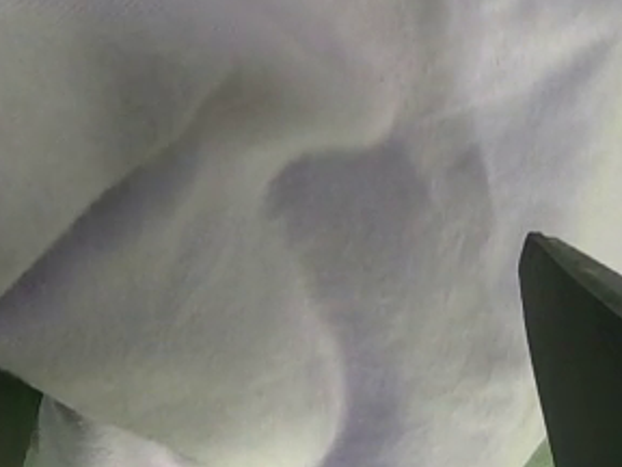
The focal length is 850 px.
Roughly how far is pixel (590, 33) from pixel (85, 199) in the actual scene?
Around 0.128 m.
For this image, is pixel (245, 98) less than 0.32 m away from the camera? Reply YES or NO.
YES.
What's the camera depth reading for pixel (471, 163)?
That's 0.182 m.
